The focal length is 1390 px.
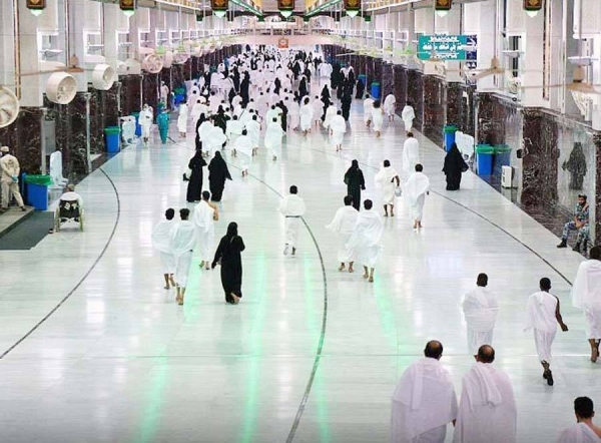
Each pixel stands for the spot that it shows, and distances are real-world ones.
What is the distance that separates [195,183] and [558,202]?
7663mm

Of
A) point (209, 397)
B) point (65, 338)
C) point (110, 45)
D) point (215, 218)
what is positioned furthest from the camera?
point (110, 45)

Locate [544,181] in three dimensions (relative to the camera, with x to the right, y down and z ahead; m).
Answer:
(5.22, -0.85, 29.88)

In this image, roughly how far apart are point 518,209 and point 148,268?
9.67 m

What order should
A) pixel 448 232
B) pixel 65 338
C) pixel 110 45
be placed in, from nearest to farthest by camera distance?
pixel 65 338
pixel 448 232
pixel 110 45

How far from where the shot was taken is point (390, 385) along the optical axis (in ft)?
50.4

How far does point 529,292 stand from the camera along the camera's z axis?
808 inches

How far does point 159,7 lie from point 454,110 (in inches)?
599

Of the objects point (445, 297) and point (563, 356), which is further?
point (445, 297)

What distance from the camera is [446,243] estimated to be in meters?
25.0

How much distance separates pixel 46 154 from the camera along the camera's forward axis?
33.3 metres

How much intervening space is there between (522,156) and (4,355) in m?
16.1

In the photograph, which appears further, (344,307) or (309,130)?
(309,130)

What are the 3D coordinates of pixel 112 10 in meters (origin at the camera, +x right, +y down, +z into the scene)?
(-5.79, -6.50, 43.00)

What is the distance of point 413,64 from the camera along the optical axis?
53.7 meters

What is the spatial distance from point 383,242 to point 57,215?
611cm

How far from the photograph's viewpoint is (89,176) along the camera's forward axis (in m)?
35.2

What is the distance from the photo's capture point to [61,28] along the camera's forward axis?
35.6 m

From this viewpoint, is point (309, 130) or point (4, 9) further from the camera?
point (309, 130)

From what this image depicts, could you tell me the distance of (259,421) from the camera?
45.6 ft

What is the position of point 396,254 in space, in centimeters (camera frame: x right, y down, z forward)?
(165, 56, 2405)

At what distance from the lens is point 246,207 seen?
29.5m

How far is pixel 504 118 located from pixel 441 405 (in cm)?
2350
